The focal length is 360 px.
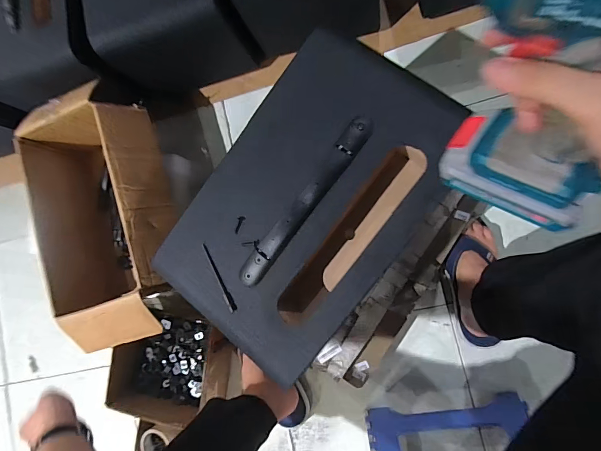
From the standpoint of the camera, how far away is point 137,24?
0.680 meters

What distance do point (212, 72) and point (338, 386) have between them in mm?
786

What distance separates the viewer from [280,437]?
0.821 m

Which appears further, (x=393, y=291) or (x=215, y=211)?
(x=393, y=291)

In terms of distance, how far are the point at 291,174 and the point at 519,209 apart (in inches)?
9.94

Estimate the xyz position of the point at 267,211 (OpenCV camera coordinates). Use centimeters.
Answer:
(-4.2, -1.8, 45.9)

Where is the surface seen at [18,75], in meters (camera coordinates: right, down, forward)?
(-0.565, -0.301, 0.714)

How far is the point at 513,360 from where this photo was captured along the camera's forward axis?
2.334ft

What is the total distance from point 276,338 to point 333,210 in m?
0.180

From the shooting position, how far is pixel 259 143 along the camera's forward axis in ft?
1.530

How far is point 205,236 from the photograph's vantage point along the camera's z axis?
1.582 feet

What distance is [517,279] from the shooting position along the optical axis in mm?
518

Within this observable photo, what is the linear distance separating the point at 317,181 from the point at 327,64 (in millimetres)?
143

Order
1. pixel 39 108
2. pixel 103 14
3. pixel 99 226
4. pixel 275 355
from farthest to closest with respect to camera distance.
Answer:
pixel 99 226
pixel 39 108
pixel 103 14
pixel 275 355

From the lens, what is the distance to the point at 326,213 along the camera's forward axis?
46.0 centimetres

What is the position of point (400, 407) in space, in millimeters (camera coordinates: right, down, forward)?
(215, 391, 768)

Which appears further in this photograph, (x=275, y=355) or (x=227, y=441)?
(x=227, y=441)

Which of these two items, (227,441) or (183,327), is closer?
(227,441)

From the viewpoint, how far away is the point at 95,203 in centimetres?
84.0

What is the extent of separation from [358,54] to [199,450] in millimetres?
614

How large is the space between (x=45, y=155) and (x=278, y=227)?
61.6 cm

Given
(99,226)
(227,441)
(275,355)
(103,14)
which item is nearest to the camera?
(275,355)

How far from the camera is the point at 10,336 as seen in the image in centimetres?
103.8
